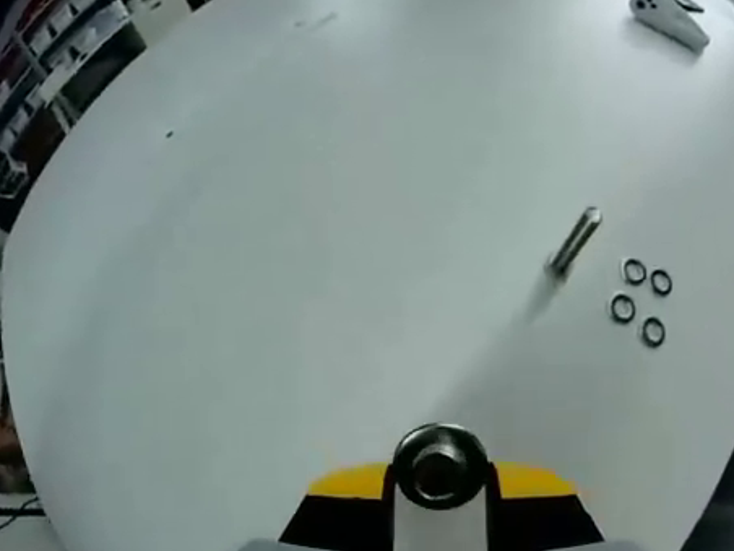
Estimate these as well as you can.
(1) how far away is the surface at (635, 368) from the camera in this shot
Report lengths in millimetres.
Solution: 150mm.
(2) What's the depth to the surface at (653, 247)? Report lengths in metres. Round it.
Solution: 0.17m.
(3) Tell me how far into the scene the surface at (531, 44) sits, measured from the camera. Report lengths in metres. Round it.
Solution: 0.28m.
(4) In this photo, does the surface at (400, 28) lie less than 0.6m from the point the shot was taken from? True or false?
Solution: True.
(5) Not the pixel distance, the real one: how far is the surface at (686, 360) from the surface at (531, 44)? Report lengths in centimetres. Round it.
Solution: 34cm.
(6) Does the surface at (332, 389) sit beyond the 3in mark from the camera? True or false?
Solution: True.
